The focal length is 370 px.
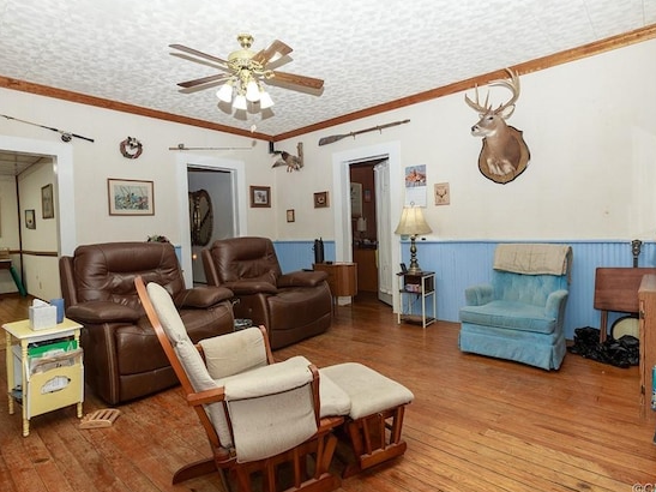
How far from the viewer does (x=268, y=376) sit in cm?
138

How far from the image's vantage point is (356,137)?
490 centimetres

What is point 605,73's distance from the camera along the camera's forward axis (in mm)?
3165

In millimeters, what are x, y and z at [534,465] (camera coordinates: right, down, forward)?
(947, 1006, 1719)

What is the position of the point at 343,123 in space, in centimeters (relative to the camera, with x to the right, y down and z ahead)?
(21, -165, 502)

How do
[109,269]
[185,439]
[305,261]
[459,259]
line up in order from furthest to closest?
[305,261] > [459,259] > [109,269] > [185,439]

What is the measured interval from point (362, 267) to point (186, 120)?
3.45m

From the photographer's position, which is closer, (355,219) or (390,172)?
(390,172)

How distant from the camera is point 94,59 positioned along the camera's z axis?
3.11 meters

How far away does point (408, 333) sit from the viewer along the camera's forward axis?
3.87m

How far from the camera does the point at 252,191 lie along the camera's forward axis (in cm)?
568

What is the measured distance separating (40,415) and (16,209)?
21.7ft

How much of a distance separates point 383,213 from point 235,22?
128 inches

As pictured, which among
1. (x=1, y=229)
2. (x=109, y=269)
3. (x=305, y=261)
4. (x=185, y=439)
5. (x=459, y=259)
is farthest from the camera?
(x=1, y=229)

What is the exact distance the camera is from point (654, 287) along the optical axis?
1.92 meters

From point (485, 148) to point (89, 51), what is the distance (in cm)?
363

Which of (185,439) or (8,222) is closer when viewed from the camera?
(185,439)

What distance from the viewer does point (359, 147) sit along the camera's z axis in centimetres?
489

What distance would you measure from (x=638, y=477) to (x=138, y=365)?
2727 mm

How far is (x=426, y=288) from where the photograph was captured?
420cm

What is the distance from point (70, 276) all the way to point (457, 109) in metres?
3.89

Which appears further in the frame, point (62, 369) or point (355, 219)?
point (355, 219)

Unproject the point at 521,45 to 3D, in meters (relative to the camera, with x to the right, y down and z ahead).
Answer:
(1.61, -1.68, 3.14)
